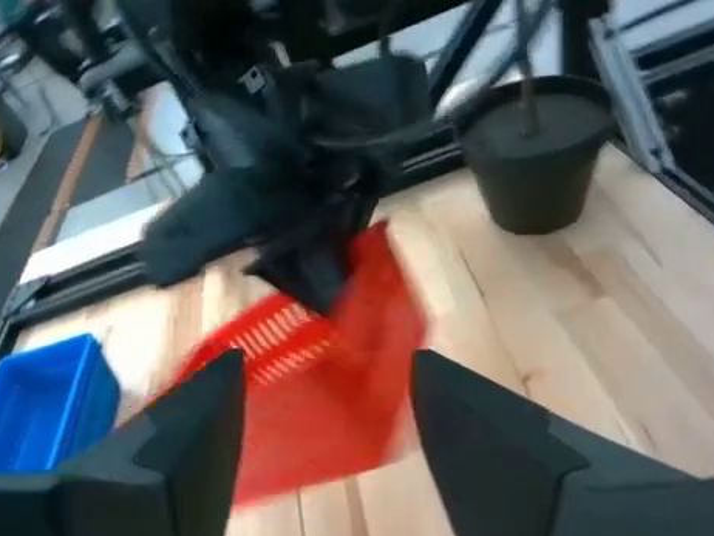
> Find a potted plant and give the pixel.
[544, 147]
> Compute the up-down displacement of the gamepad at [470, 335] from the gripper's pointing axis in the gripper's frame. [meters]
I can't spot any gamepad.
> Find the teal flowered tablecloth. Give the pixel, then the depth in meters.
I don't see the teal flowered tablecloth anywhere in the frame.
